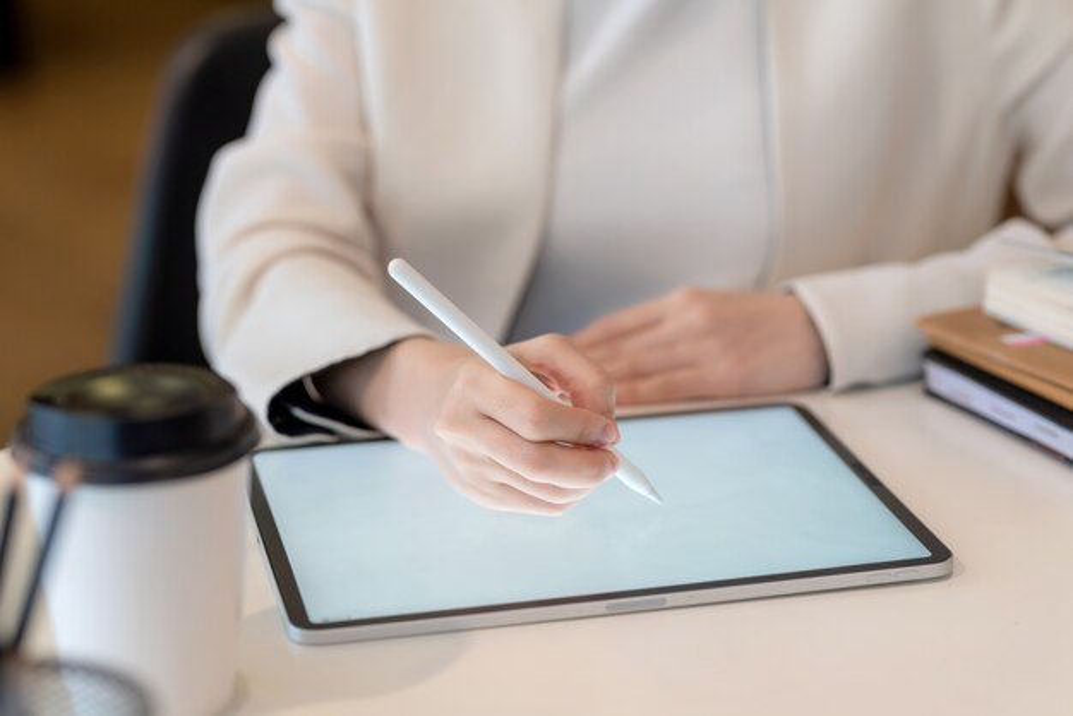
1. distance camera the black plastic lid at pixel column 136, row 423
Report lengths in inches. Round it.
Around 32in.
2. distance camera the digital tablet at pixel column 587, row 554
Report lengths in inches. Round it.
Around 40in.
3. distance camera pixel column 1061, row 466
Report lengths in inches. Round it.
Around 44in.
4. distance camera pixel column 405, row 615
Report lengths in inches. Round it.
Around 38in.
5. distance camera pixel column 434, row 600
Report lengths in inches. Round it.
Around 38in.
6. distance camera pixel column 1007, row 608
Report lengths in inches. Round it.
Around 39in.
